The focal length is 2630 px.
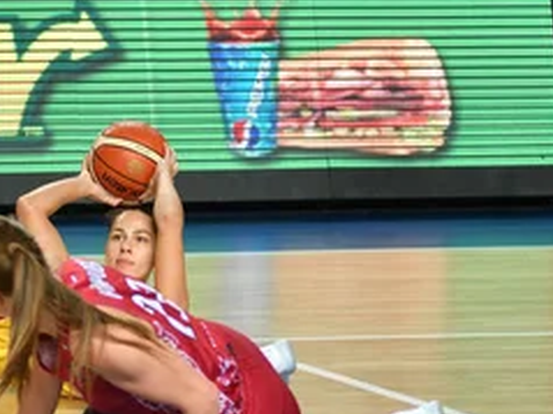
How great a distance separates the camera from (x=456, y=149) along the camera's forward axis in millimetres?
14857

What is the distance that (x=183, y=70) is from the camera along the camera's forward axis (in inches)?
570

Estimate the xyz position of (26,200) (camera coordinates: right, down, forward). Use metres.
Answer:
(-0.77, -0.02, 8.12)

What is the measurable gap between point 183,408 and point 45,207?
2.06 m

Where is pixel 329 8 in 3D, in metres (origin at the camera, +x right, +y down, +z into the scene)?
(0.30, -1.11, 14.72)

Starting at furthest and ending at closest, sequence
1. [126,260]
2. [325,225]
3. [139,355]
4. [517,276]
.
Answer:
[325,225]
[517,276]
[126,260]
[139,355]

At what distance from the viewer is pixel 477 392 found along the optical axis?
8581 mm

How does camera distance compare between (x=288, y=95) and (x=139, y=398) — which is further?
(x=288, y=95)

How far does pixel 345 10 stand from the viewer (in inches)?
580

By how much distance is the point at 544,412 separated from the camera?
8172 mm

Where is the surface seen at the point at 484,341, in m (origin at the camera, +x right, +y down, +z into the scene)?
(0.77, 0.50, 9.78)

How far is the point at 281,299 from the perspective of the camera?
11.0 meters

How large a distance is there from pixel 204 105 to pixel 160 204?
6.70 meters

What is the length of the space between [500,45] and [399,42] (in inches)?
23.9

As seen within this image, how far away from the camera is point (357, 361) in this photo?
924 cm

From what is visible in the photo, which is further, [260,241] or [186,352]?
[260,241]

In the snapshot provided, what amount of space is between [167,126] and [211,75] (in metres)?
0.37

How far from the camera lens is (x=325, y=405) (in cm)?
826

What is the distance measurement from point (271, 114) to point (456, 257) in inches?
90.4

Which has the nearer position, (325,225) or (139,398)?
(139,398)

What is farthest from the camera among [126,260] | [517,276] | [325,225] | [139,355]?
[325,225]

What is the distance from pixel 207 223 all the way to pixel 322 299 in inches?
133

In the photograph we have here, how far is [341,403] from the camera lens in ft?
27.2
